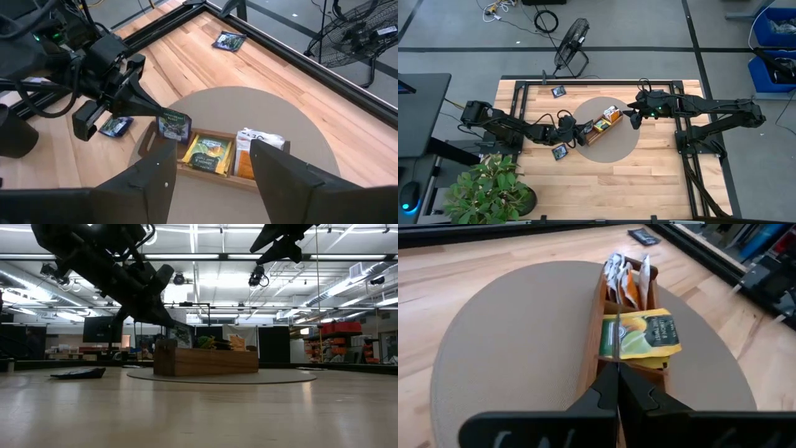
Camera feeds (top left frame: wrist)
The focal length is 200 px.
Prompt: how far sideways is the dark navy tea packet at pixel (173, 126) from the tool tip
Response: 5.3 centimeters left

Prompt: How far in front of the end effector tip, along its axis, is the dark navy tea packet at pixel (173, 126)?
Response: around 22.1 centimeters

